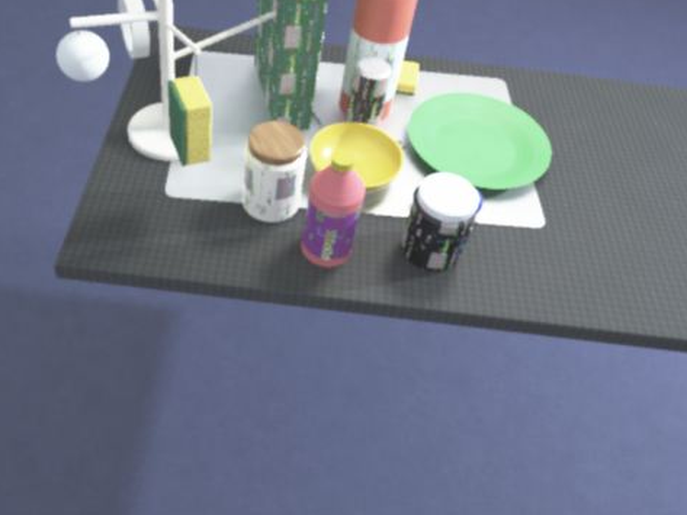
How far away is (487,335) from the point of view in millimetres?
1957

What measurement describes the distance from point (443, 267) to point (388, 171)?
0.19 meters

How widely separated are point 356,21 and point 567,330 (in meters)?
0.53

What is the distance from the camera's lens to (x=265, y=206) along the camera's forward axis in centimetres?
100.7

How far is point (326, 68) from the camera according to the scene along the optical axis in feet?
4.21

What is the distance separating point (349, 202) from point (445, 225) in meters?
0.13

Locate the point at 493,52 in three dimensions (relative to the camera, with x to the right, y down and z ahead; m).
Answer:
(0.573, -0.785, 2.800)

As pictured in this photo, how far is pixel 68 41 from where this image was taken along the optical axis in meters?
0.92

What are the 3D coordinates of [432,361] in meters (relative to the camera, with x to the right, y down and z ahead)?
(0.219, 0.256, 1.882)

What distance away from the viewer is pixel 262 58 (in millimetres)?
1194

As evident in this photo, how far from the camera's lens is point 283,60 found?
1.05m

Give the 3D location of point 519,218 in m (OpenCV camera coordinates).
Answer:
(0.260, -0.060, 1.112)

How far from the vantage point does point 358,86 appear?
1.09 meters

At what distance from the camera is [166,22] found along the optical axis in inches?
37.73

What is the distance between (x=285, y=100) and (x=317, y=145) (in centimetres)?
8.7

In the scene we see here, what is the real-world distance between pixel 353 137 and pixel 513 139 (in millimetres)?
274

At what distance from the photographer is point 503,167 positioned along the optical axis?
1.17m
